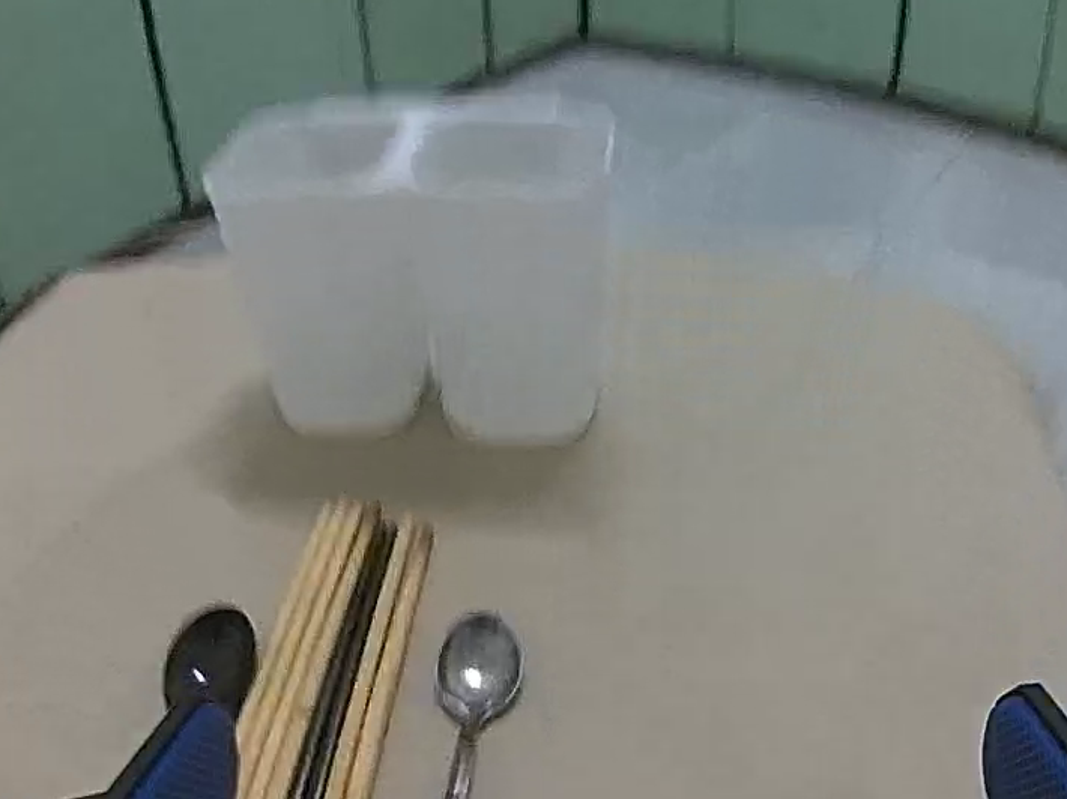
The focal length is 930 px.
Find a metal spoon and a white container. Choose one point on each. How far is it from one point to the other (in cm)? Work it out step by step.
Metal spoon: pixel (481, 652), depth ≈ 29.4 cm
White container: pixel (499, 326), depth ≈ 33.0 cm
Gap across the image ≈ 11.0 cm
Depth gap = 33.0 - 29.4 = 3.6 cm
Straight-line distance = √(gap across the image² + depth gap²) = √(11.0² + 3.6²) = 11.6 cm
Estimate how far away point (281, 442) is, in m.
0.38
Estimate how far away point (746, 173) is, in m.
1.79
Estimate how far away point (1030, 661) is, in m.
0.29
